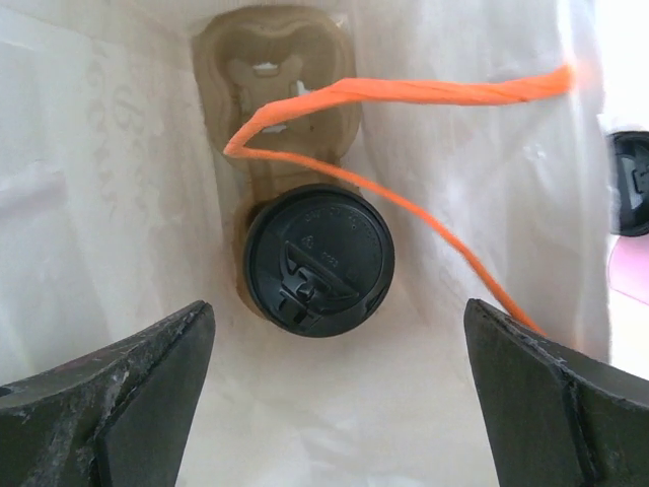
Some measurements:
How far back from the lens is the spot at pixel [584, 399]? Answer: It's roughly 0.073 metres from the lens.
Would you say the spot at pixel [567, 404] is behind the spot at pixel [378, 257], depth-wise, from the camera's view? (yes/no) Answer: No
What depth does the camera see the spot at pixel [530, 431] at? Answer: I'd estimate 0.094 metres.
